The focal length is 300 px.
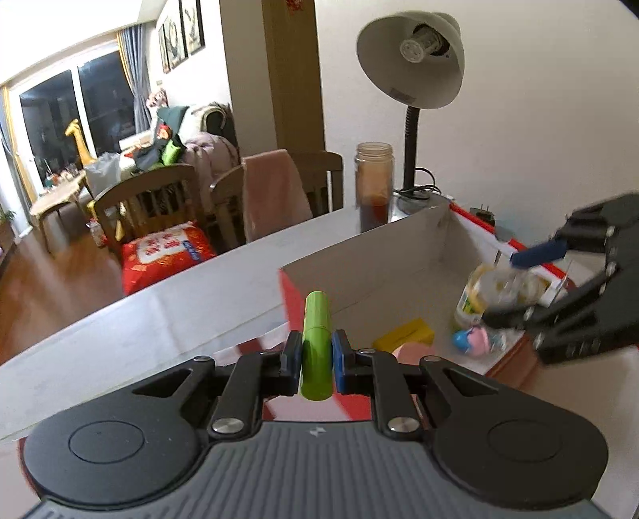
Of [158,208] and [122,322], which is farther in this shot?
[158,208]

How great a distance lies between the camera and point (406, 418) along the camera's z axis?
0.200 feet

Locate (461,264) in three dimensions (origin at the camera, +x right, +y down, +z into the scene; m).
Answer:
(0.223, -0.003, 0.421)

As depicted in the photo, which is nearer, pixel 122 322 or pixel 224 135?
pixel 122 322

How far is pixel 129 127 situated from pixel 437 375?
464.4 centimetres

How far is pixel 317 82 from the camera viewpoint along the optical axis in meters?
1.856

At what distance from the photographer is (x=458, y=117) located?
0.590 metres

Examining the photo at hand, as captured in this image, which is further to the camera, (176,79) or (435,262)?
(176,79)

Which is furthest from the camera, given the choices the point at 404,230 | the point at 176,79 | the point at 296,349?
the point at 176,79

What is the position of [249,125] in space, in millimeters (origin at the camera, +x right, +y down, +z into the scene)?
(-432, -923, 1775)

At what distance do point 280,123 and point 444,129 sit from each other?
1.514 meters

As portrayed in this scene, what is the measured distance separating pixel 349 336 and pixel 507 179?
52.5 cm

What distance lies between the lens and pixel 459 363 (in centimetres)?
31.1

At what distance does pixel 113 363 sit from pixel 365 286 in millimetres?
378

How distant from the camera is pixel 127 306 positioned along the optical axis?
0.436 m

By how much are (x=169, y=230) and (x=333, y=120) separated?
0.725m

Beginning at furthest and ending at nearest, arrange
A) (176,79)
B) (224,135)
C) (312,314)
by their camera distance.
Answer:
1. (176,79)
2. (224,135)
3. (312,314)

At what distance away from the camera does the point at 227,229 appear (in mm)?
882

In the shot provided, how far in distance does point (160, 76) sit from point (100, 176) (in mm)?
2357

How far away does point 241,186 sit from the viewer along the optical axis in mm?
865

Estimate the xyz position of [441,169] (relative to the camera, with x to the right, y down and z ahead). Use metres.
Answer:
(0.331, -0.256, 0.708)

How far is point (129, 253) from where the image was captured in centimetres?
93.1

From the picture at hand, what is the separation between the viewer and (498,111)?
495 millimetres
